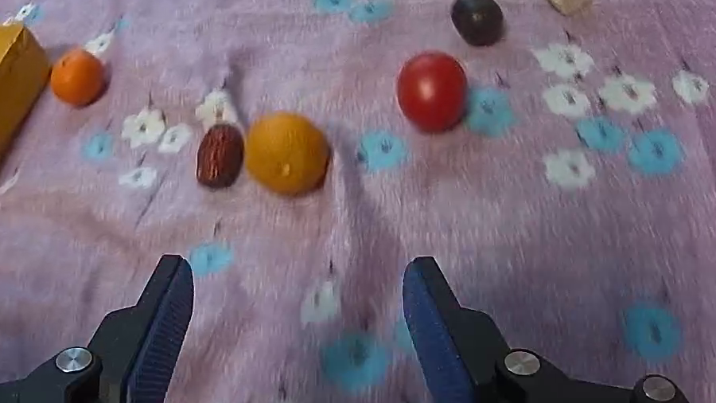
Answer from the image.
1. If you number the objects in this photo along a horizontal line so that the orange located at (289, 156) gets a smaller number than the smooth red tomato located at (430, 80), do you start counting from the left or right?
left
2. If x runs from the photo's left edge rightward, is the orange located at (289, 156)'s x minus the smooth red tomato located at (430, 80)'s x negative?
yes
